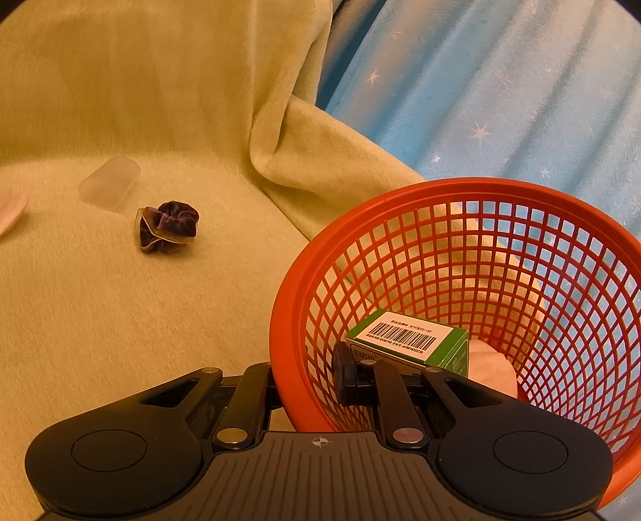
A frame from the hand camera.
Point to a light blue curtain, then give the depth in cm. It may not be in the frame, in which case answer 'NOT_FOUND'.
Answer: (500, 80), 34.2cm
